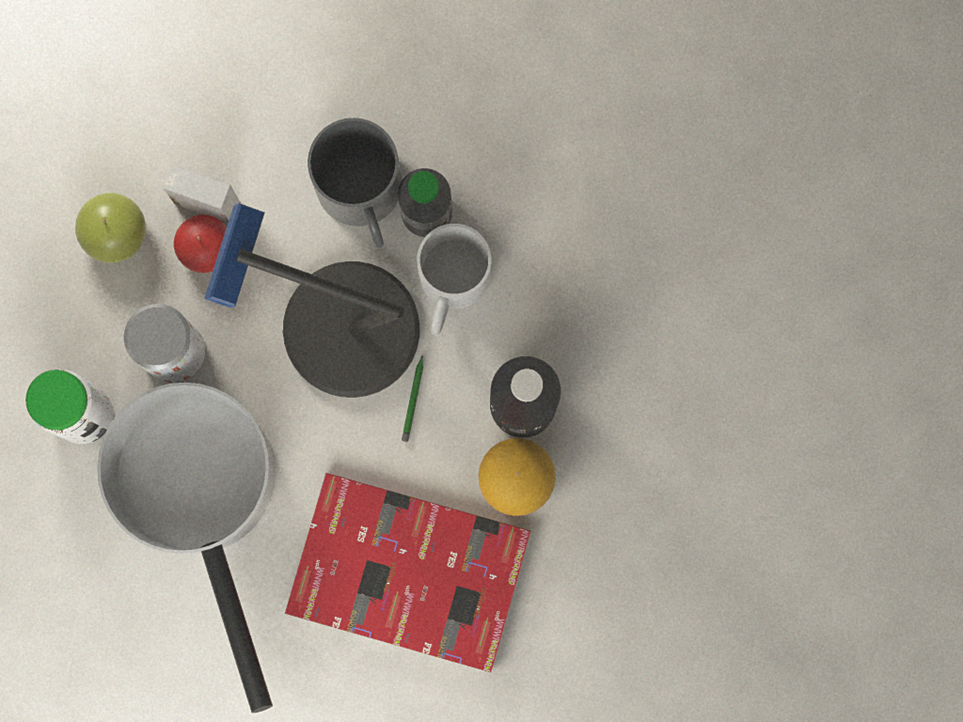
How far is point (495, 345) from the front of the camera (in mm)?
2232

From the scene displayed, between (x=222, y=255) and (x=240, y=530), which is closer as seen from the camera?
(x=222, y=255)

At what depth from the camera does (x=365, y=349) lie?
221.3cm

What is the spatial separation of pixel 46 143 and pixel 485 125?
1.520 ft

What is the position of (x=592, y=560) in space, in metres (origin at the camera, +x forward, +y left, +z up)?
(2.205, -0.114, -0.206)

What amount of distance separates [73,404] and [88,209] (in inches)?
8.98

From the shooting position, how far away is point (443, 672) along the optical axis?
219.1 centimetres

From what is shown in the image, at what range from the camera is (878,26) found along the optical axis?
89.52 inches

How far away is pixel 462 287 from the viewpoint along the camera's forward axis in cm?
223.5

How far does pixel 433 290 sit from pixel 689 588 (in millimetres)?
404

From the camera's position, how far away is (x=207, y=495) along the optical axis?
7.247 feet

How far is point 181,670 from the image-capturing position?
86.27 inches

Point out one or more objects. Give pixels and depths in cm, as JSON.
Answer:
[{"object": "can", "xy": [164, 343], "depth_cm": 210.9}, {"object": "pen", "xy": [413, 400], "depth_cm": 221.7}]

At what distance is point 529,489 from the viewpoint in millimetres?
2145

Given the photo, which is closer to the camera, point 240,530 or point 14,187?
point 240,530

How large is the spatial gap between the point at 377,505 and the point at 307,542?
0.081 meters

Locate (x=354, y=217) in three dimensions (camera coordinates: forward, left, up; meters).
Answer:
(2.199, 0.131, 0.147)
